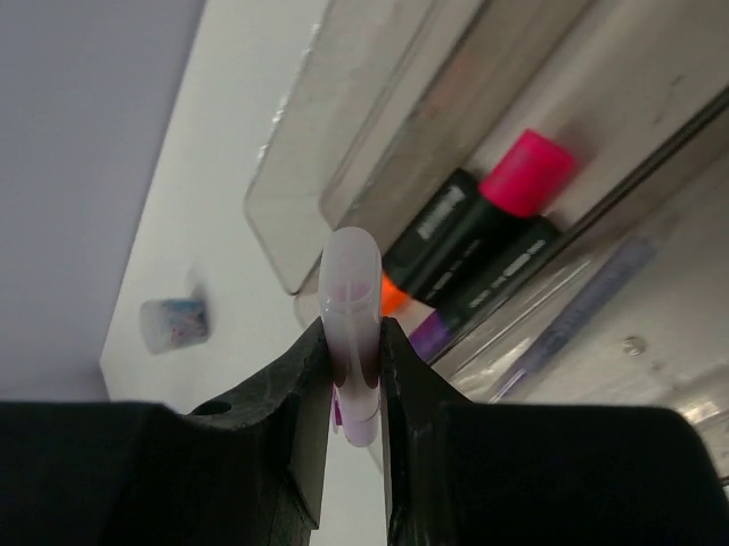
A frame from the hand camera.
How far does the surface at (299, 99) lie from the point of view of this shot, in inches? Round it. 10 in.
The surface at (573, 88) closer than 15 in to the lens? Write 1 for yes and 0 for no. 1
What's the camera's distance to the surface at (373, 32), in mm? 235 mm.
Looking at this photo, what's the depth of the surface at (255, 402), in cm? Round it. 8 cm.
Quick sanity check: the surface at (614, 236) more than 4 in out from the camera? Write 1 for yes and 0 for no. 1
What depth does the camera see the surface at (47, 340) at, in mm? 767 mm.
